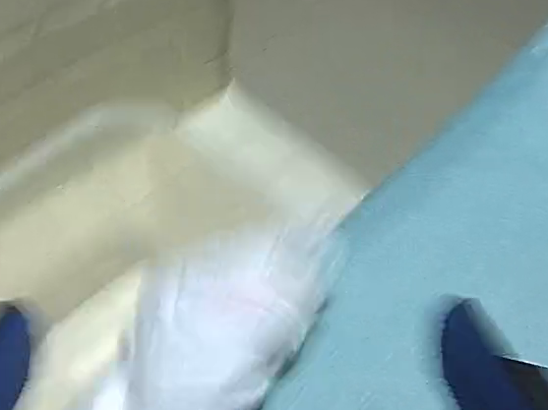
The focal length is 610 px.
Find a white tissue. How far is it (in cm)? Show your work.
Pixel: (221, 319)
Edges: (140, 301), (272, 379)
Size in the image = √((272 − 140)² + (379 − 301)²) = 153 px
Real size ≈ 4.3 cm
Depth = focal length × real size / size in the image = 610 × 4.3 / 153 = 17.1 cm
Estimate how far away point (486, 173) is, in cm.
21.2
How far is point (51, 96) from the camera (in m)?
0.52
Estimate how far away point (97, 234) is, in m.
0.56
